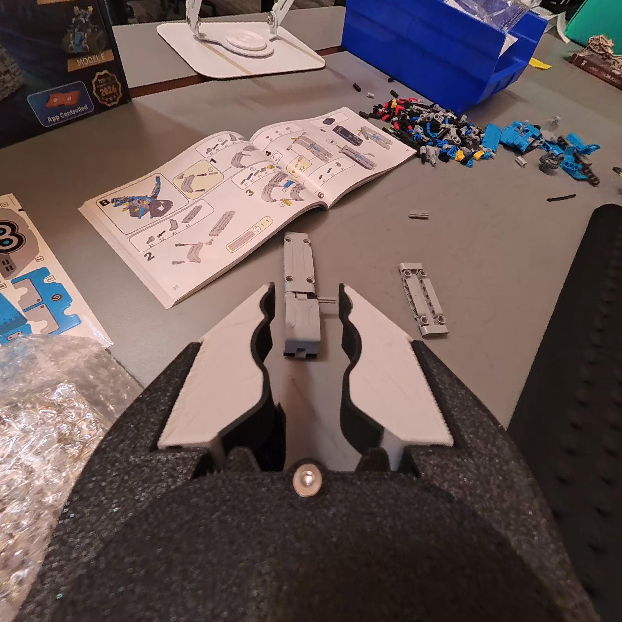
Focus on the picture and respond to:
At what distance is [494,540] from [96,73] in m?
0.423

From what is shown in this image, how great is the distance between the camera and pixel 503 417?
0.197 m

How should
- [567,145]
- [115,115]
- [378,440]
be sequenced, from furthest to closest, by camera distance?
[567,145] → [115,115] → [378,440]

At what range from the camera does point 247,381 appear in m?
0.077

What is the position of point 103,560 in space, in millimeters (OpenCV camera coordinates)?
(-33, 40, 42)

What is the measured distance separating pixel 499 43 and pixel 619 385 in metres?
0.446

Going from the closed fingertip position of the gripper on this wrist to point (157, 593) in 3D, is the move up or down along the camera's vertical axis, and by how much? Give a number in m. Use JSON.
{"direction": "down", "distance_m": 0.056}

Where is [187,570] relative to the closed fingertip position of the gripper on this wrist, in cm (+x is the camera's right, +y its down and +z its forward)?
(-1.9, 5.5, -11.2)

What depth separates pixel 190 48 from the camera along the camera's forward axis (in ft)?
1.238

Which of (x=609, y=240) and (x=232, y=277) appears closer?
(x=232, y=277)

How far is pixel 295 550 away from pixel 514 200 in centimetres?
44.9

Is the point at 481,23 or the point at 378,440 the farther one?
the point at 481,23

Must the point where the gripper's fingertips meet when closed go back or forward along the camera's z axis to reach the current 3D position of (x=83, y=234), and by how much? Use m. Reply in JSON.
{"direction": "forward", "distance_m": 0.055}

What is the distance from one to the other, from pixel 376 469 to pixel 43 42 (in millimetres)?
381

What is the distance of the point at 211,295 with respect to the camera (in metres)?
0.202

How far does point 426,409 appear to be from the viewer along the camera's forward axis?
0.069 m

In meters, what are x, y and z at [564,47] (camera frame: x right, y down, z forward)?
(0.826, -0.861, 0.852)

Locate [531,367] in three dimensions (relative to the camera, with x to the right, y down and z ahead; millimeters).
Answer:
(187, 48, 222)

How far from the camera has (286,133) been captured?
301 mm

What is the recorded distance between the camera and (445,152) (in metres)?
0.362

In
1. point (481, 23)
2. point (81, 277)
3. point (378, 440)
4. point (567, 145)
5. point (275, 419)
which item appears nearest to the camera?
point (378, 440)

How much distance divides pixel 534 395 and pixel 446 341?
0.072m

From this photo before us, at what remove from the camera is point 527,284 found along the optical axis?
0.272 metres

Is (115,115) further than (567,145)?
No

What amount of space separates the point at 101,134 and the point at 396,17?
0.471 m

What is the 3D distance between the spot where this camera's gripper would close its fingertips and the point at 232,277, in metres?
0.090

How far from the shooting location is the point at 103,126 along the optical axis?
0.271 m
